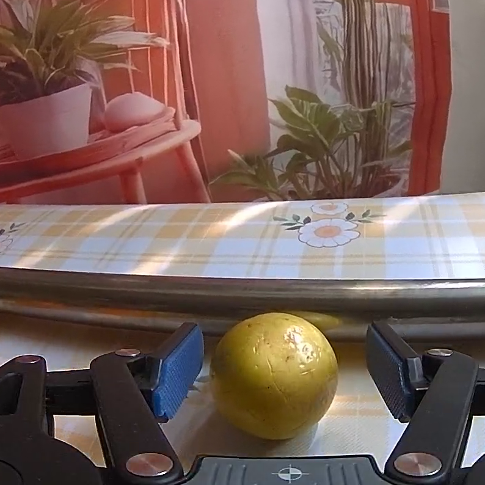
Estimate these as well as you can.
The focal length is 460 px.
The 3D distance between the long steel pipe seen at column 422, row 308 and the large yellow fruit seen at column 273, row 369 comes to 0.072 m.
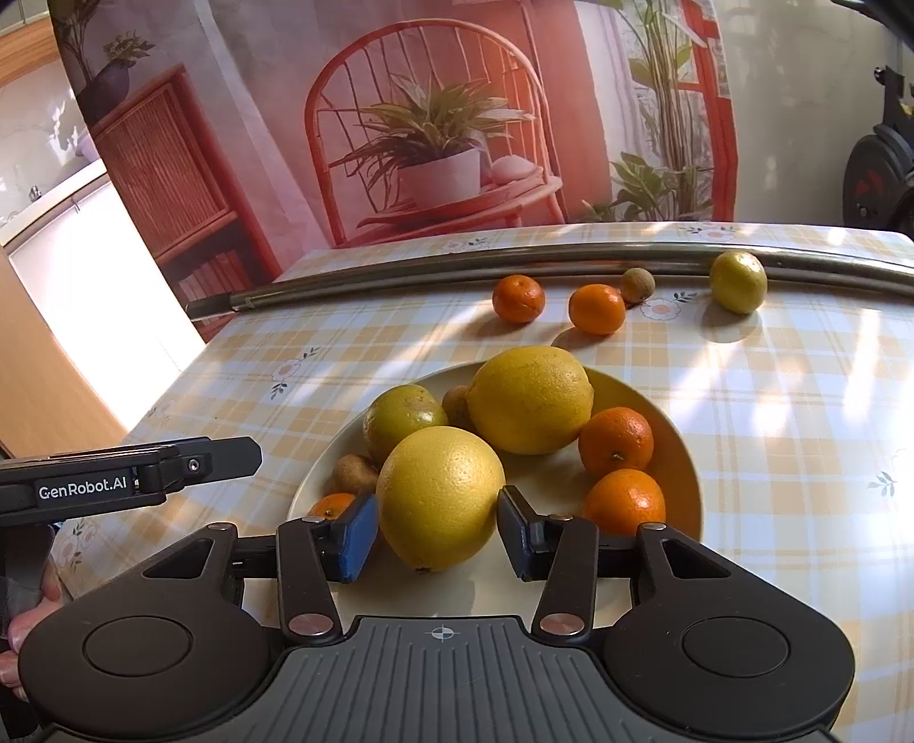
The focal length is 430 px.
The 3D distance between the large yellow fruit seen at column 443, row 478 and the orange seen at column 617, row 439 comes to 0.091 m.
